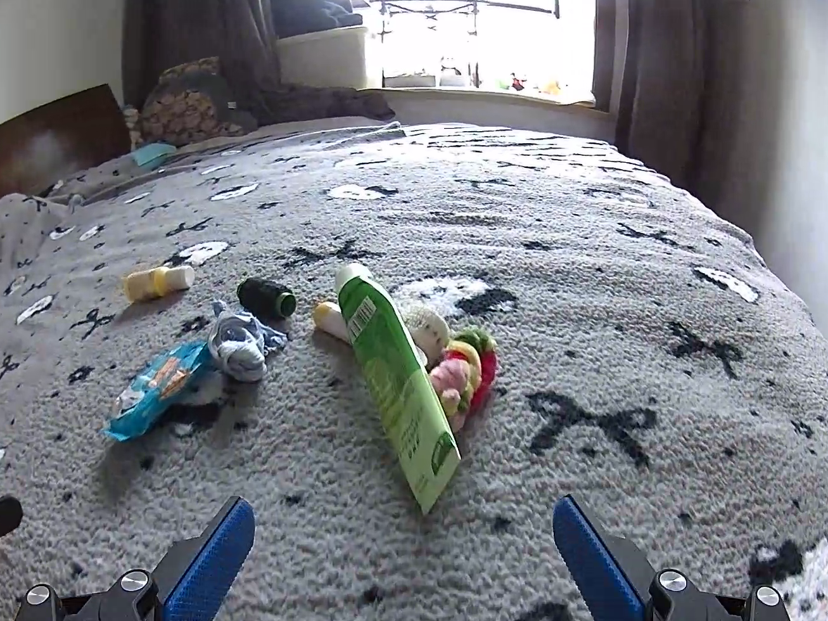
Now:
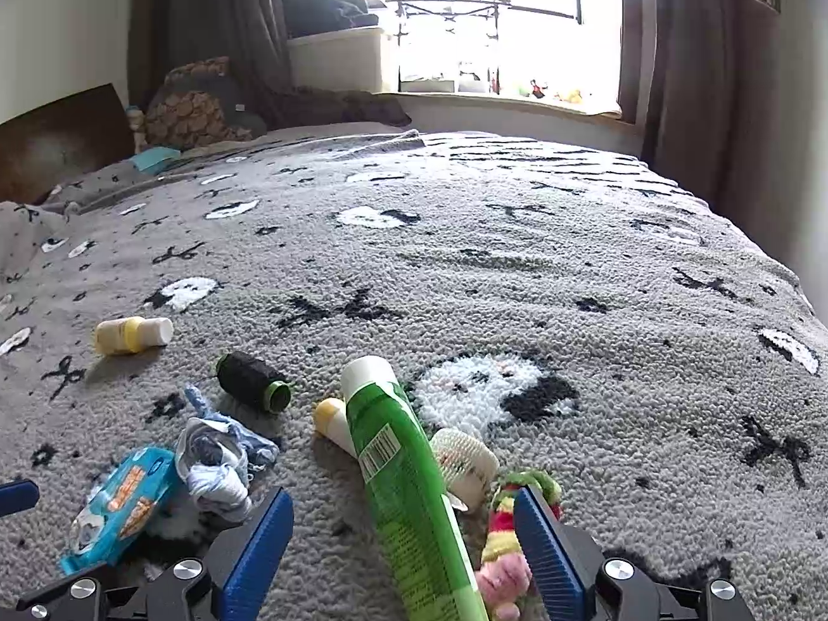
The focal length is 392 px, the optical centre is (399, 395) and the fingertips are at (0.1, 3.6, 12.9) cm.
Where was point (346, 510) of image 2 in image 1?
[338, 370]
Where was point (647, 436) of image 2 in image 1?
[575, 327]
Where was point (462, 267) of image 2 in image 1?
[431, 224]
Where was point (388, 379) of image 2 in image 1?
[369, 276]
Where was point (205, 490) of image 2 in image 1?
[234, 351]
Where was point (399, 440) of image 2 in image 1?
[375, 305]
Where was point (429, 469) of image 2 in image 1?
[396, 322]
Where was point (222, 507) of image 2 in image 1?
[245, 366]
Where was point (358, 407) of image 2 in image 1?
[346, 294]
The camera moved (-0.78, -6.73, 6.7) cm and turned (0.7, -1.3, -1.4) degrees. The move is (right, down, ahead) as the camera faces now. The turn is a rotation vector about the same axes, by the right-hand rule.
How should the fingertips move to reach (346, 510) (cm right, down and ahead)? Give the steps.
Same point in image 1: (338, 370)
Lens distortion: small
Without the rotation = (338, 370) rotated by (-0.7, 1.3, 1.4) degrees = (348, 374)
Parallax in y = 374 − 510 = -136 px
Pixels from centre = 374 − 395 = -21 px
Depth = (focal length × move down − pixels from centre × move ahead) ÷ parallax = (392 × (-6.73) − (-21) × 6.7) ÷ (-136) = (-2638.16 − (-140.7)) ÷ (-136) = -2497.46 ÷ (-136) = 18.4 cm
Right of the camera ≈ -2.6 cm
Down from the camera ≈ 5.6 cm
From the fingertips = (right, down, depth) − fingertips = (-2.6, 5.6, 18.4) − (0.1, 3.6, 12.9) = (-2.7, 2.0, 5.5) cm
If I closed now, would that point be between the fingertips? no
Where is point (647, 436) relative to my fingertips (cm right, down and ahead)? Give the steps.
Same point in image 1: (575, 327)
Lens distortion: too large to triangulate
Depth ≈ 19.3 cm
Right of the camera ≈ 14.3 cm
Down from the camera ≈ 2.4 cm
From the fingertips = (right, down, depth) − fingertips = (14.3, 2.4, 19.3) − (0.1, 3.6, 12.9) = (14.2, -1.2, 6.4) cm
If I closed now, would that point be between the fingertips? no
